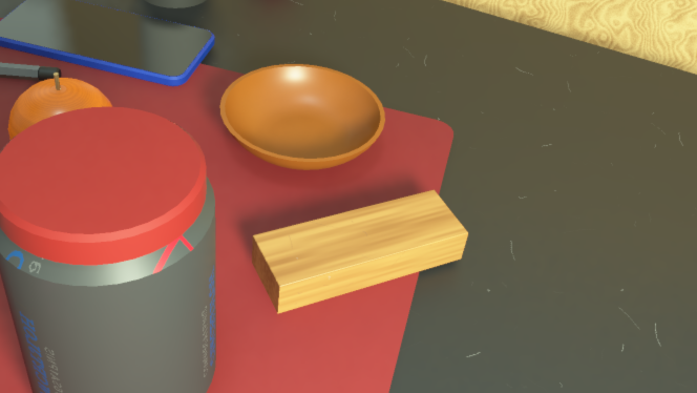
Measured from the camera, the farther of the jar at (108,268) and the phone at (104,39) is the phone.
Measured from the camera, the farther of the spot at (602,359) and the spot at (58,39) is the spot at (58,39).
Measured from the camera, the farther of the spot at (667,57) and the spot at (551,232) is the spot at (667,57).
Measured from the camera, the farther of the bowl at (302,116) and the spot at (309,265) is the bowl at (302,116).
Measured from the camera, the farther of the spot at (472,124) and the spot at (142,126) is the spot at (472,124).
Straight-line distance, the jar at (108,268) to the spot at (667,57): 62.9 cm.
